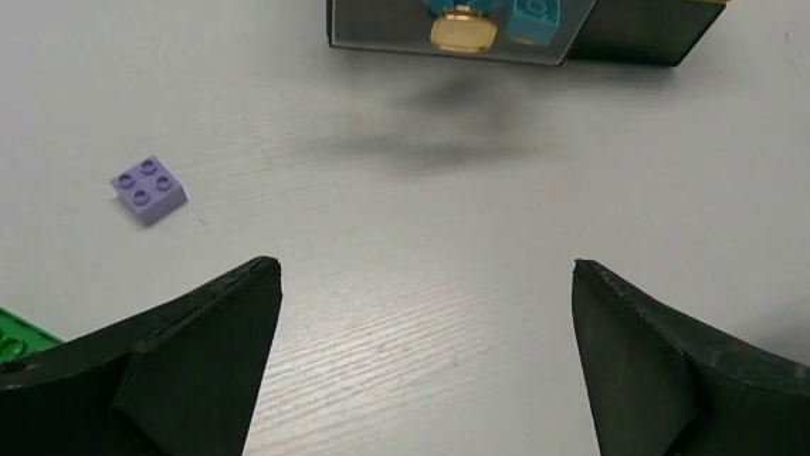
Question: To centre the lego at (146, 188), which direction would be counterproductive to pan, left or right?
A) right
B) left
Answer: A

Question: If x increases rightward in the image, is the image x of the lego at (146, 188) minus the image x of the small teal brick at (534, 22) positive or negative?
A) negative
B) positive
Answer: A

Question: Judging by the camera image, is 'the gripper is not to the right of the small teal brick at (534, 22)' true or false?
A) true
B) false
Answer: A

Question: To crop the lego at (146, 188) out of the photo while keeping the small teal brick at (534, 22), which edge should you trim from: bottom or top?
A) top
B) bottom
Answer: B

